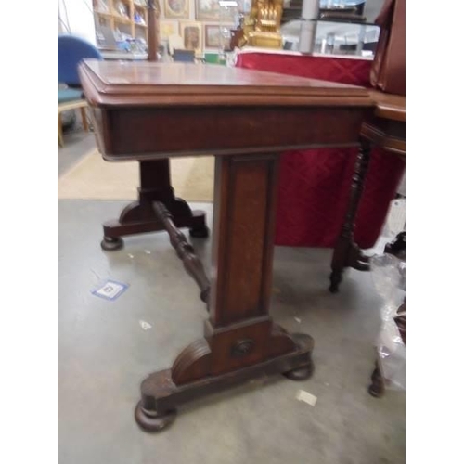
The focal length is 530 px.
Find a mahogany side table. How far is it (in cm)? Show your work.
Position in the image: (238, 199)
Edge pixels: (216, 66), (227, 386)
Apparent size = √((227 − 216)² + (386 − 66)²) = 320 px
Real size ≈ 66.3 cm
Distance from the camera = focal length × real size ÷ apparent size = 530 × 66.3 ÷ 320 = 109.8 cm
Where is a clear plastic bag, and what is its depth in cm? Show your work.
Position in the image: (389, 328)
Edge pixels: (387, 254), (393, 389)
Apparent size = √((393 − 387)² + (389 − 254)²) = 135 px
Real size ≈ 36.6 cm
Distance from the camera = focal length × real size ÷ apparent size = 530 × 36.6 ÷ 135 = 143.7 cm
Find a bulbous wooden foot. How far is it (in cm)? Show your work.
Position in the image: (153, 418)
Edge pixels: (135, 417), (173, 421)
Apparent size = √((173 − 135)² + (421 − 417)²) = 38 px
Real size ≈ 8.7 cm
Distance from the camera = focal length × real size ÷ apparent size = 530 × 8.7 ÷ 38 = 121.3 cm
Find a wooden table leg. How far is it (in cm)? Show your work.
Position in the image: (232, 302)
Edge pixels: (163, 428), (269, 155)
Apparent size = √((269 − 163)² + (428 − 155)²) = 293 px
Real size ≈ 68.2 cm
Distance from the camera = focal length × real size ÷ apparent size = 530 × 68.2 ÷ 293 = 123.4 cm
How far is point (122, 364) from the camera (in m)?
1.395
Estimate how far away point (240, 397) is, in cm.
131.1
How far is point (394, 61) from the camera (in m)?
1.318
